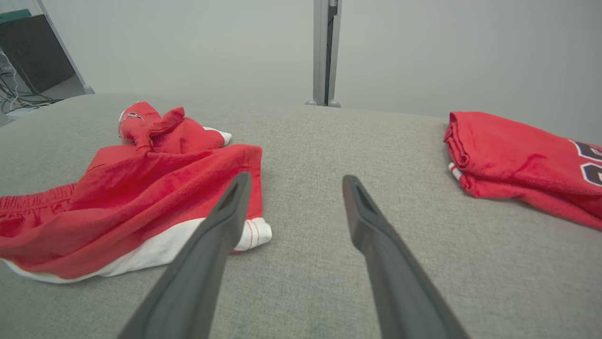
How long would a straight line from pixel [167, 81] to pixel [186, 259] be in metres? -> About 0.929 meters
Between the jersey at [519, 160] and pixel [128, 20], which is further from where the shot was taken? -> Pixel [128, 20]
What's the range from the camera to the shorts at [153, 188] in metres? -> About 0.191 meters
